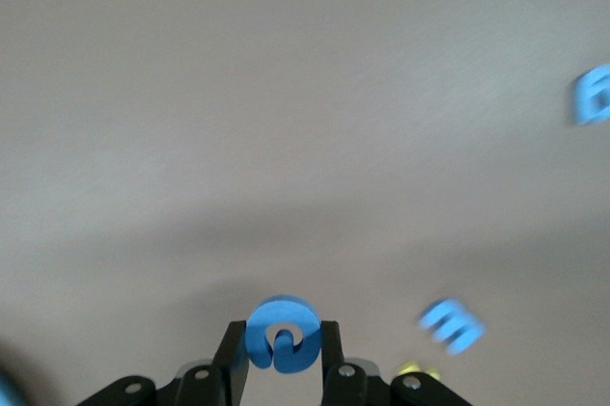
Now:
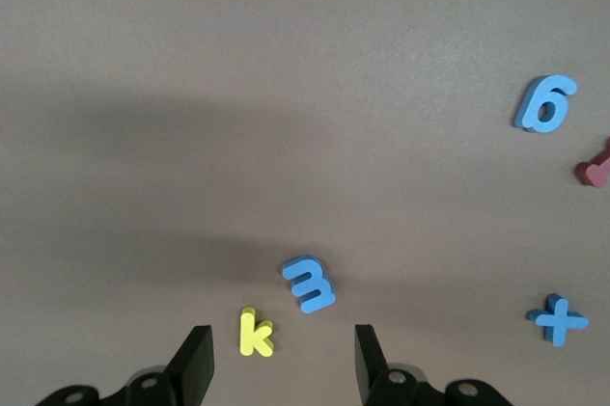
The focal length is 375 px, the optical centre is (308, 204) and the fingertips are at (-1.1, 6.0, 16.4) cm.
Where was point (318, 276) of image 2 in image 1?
[460, 313]
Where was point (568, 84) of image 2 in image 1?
out of view
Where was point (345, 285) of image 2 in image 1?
[487, 314]
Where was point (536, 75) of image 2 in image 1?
[575, 76]
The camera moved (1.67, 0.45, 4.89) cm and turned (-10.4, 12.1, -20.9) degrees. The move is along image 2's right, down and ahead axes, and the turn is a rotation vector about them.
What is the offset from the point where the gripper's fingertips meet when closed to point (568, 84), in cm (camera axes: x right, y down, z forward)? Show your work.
Same point in image 1: out of view, so can't triangulate
Estimated depth ≈ 21.2 cm
Right of the camera ≈ 14.9 cm
Down from the camera ≈ -6.9 cm
Offset = (right, down, depth) − fingertips = (14.9, -6.9, 21.2) − (-1.1, 6.0, 16.4) = (16.0, -12.9, 4.8) cm
Between the fingers? no
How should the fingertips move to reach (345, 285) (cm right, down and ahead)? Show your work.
Same point in image 1: (487, 314)
Lens distortion: small, but the shift is too small to rely on once the turn is undone
Estimated depth ≈ 25.2 cm
Right of the camera = (x − centre x) × depth / focal length = (345 − 308) × 25.2 / 375 = 2.5 cm
Down from the camera = (y − centre y) × depth / focal length = (285 − 204) × 25.2 / 375 = 5.4 cm
Offset = (right, down, depth) − fingertips = (2.5, 5.4, 25.2) − (-1.1, 6.0, 16.4) = (3.6, -0.6, 8.8) cm
Between the fingers? no
